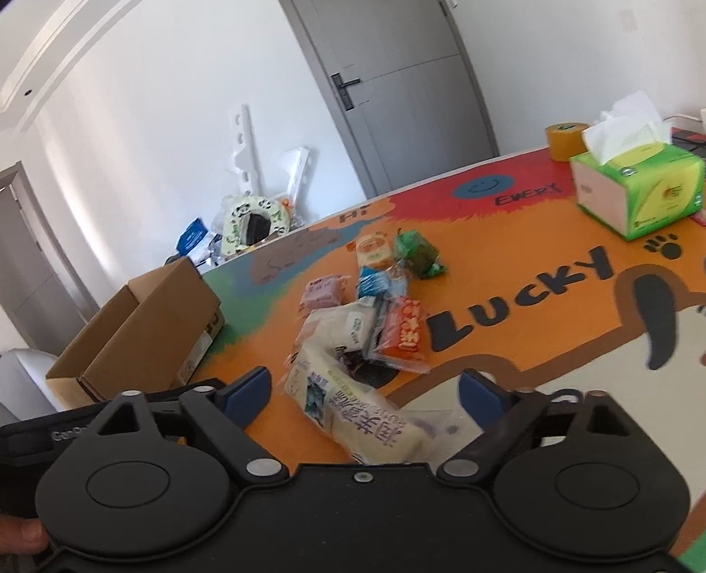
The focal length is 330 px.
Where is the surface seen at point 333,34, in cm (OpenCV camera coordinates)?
(-12.0, -138.0, 146.0)

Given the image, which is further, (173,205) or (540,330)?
(173,205)

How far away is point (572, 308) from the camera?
19.9cm

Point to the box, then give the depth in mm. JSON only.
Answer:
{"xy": [143, 336], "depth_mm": 274}

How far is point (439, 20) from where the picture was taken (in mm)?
1387

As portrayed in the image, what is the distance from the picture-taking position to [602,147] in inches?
8.84

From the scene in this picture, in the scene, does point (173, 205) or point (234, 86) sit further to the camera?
point (173, 205)

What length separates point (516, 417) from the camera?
0.07m

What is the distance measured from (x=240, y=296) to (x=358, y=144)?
1.58 metres

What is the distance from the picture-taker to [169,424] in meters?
0.08

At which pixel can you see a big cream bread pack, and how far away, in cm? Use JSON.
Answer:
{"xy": [354, 413], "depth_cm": 15.9}

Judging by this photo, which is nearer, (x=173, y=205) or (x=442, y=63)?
(x=442, y=63)

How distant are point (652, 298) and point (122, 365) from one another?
1.405ft

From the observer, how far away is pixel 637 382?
131mm

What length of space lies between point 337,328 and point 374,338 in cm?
2.7

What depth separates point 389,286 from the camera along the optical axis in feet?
0.90

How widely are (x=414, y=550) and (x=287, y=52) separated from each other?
2027mm

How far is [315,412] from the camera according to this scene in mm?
189

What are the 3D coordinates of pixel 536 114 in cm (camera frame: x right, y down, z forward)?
(74.3, -71.0, 109.4)
